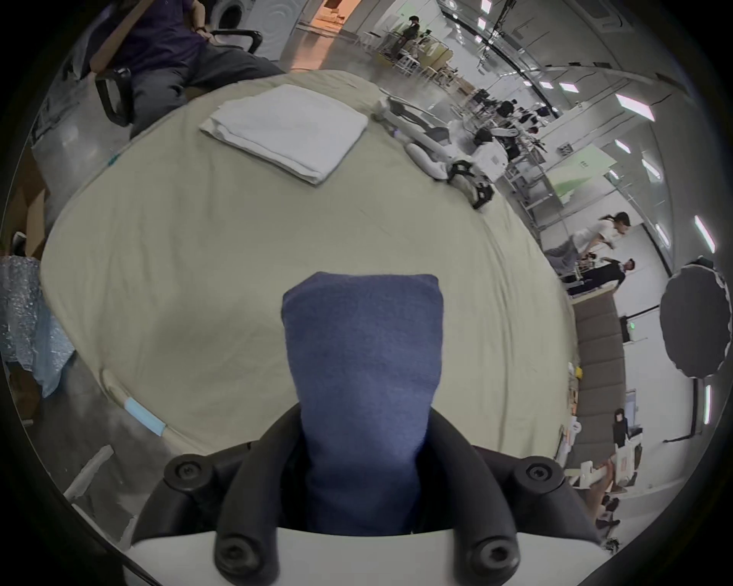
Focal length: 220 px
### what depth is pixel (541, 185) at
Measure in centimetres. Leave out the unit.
307.7

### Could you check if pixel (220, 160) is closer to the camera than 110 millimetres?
No

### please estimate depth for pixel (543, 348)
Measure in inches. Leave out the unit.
23.4

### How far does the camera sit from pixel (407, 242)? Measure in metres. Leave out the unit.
0.375

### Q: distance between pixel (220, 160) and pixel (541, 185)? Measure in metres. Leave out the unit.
5.103

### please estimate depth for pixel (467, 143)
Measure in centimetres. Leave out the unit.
267.5

